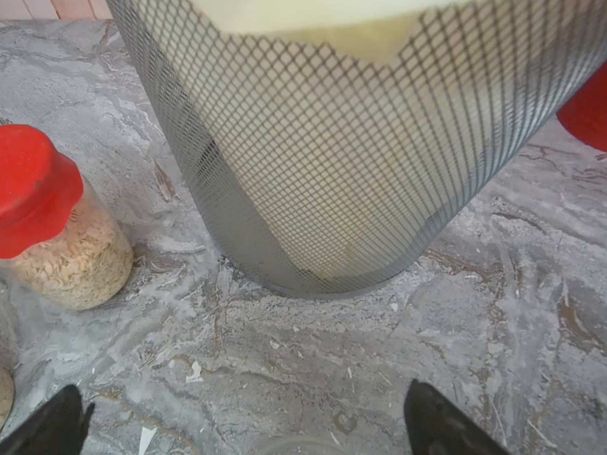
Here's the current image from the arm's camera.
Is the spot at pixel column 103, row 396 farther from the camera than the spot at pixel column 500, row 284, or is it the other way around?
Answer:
the spot at pixel column 500, row 284
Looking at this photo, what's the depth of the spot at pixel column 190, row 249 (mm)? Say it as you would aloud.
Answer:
two hundred eighty-five millimetres
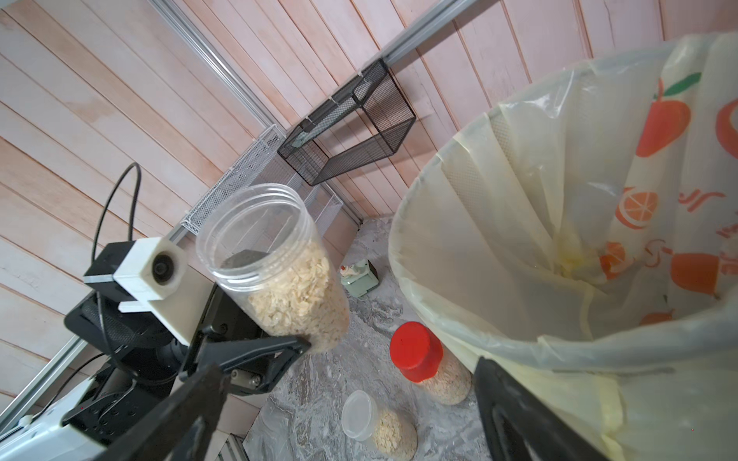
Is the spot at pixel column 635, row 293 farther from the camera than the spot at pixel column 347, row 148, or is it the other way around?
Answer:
the spot at pixel column 347, row 148
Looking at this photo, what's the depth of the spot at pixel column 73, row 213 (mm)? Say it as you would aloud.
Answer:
five hundred twelve millimetres
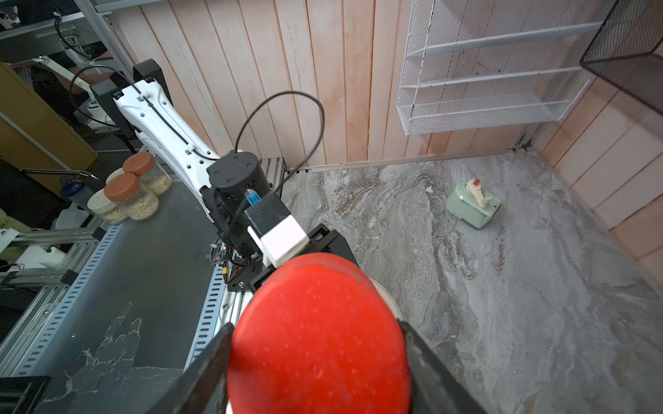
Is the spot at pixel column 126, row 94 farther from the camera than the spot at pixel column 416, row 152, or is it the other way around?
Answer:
the spot at pixel column 416, row 152
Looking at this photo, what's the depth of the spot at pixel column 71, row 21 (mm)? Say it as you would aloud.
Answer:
five hundred eighty-nine millimetres
